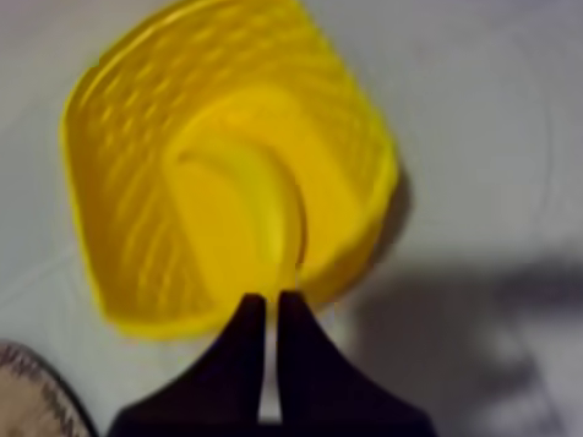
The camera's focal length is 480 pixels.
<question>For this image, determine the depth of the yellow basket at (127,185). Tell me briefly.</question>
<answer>The yellow basket at (127,185) sits about 33.6 cm away.</answer>
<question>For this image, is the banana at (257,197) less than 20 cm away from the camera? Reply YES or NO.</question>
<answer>NO</answer>
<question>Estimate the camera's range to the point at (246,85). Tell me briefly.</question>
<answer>Depth: 37.6 cm.</answer>
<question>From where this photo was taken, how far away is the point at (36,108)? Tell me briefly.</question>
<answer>About 47.3 cm from the camera.</answer>
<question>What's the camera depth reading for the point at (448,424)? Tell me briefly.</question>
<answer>About 26.6 cm from the camera.</answer>
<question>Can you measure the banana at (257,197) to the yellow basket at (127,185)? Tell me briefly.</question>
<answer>9.7 cm</answer>
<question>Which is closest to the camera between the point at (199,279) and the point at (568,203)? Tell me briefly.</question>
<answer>The point at (568,203), it seems.</answer>
